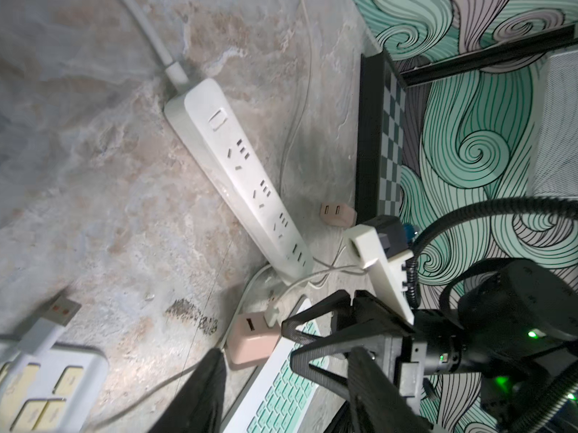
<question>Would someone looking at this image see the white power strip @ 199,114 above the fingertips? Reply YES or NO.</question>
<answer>YES.</answer>
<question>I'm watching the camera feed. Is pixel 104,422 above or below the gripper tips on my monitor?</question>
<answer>Below.</answer>
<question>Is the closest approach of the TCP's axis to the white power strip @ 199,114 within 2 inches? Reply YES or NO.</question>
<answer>NO.</answer>
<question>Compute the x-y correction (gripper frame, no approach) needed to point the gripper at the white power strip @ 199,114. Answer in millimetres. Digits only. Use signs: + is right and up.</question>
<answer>[-61, 73]</answer>
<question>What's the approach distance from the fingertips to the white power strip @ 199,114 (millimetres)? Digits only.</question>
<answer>126</answer>
